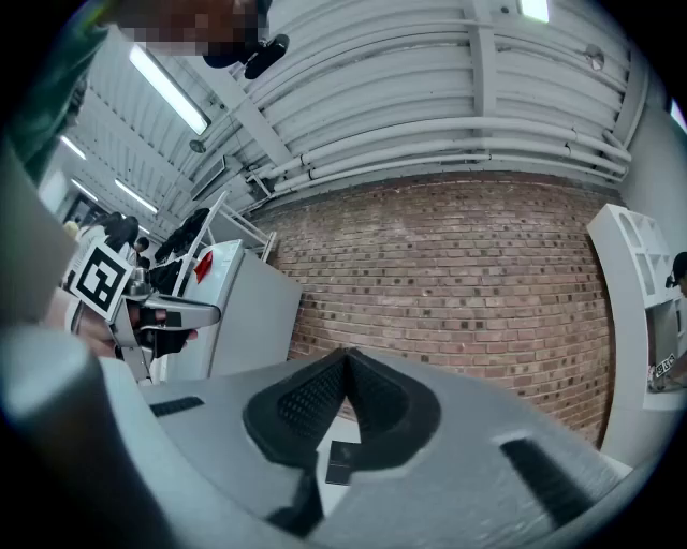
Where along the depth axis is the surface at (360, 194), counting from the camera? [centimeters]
about 137.5 cm
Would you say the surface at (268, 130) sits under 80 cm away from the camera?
no
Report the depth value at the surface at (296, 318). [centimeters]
about 109.4 cm
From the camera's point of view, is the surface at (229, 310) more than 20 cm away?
yes
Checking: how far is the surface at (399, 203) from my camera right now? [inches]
about 45.9 in
